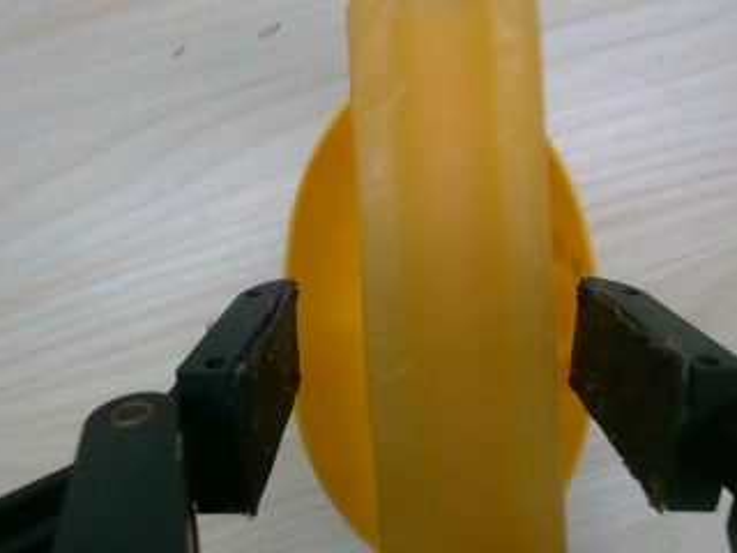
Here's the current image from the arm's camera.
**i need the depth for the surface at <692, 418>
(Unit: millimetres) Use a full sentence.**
Seen from the camera, the surface at <692, 418> lies at a depth of 67 mm.

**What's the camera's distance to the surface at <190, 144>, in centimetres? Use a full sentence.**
The surface at <190, 144> lies at roughly 18.6 cm from the camera.

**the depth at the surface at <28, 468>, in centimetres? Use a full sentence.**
The depth of the surface at <28, 468> is 18.5 cm.

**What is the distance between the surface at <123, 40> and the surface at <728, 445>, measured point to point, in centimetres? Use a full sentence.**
Measured in 3D, the distance from the surface at <123, 40> to the surface at <728, 445> is 21.7 cm.

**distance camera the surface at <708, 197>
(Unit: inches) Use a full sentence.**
The surface at <708, 197> lies at roughly 6.8 in from the camera.

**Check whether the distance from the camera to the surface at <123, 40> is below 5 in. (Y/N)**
N.

